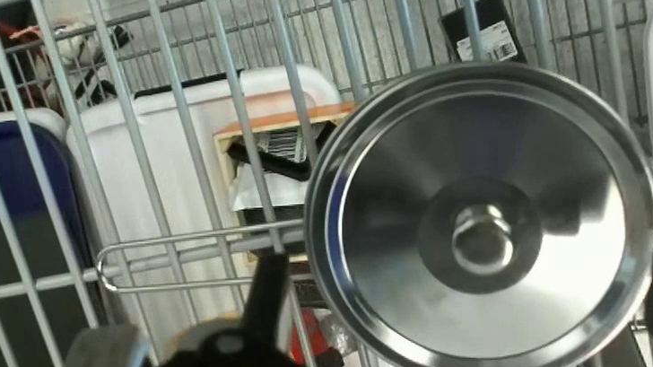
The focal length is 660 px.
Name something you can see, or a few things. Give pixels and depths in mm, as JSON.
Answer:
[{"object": "small shiny knob", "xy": [483, 239], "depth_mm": 205}, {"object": "round silvery lid", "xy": [400, 304], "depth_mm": 216}]

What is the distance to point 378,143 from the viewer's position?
0.207 meters

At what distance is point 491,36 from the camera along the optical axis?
698mm

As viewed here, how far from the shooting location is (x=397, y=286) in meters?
0.215

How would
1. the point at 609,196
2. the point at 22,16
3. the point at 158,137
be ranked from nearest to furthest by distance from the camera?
the point at 609,196 → the point at 158,137 → the point at 22,16

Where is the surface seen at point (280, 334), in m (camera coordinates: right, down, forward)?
(-0.009, 0.030, 0.130)

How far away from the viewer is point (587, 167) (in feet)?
0.644

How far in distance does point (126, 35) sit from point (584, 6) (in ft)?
2.095

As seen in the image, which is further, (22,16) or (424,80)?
(22,16)

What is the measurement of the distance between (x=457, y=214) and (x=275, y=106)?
0.461 m

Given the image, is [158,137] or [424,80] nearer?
[424,80]

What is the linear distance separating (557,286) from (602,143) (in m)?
0.048

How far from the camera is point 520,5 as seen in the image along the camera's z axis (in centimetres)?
81.5

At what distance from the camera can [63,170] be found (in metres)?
0.693

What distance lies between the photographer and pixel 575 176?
197mm

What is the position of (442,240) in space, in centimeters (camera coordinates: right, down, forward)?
(3.7, 1.8, 20.9)

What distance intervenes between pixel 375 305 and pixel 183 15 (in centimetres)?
83.8

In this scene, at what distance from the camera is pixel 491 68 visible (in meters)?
0.198
